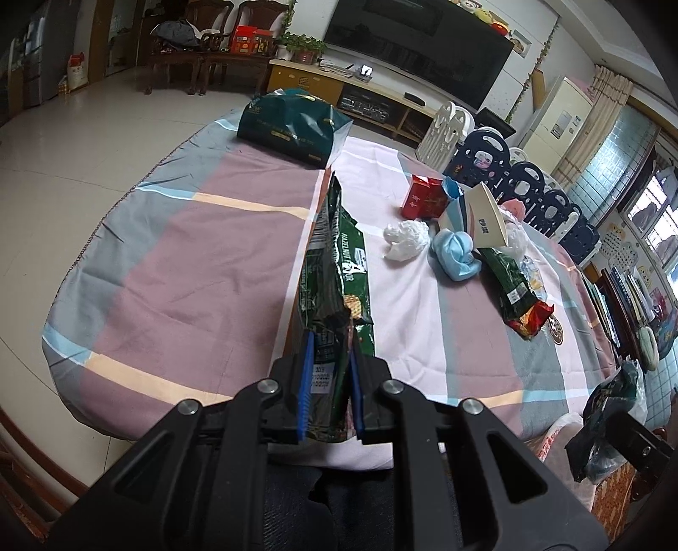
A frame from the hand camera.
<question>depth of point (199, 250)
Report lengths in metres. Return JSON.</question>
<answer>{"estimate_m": 0.211}</answer>
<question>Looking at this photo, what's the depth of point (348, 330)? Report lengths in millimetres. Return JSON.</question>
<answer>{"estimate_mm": 106}</answer>
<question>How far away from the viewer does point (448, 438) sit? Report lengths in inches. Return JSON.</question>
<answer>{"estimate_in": 2.5}</answer>
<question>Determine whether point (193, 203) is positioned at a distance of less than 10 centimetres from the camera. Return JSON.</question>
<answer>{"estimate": false}</answer>
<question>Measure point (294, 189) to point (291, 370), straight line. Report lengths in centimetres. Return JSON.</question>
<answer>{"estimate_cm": 25.9}</answer>
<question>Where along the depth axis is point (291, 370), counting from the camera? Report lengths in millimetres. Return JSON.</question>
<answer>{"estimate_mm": 89}</answer>
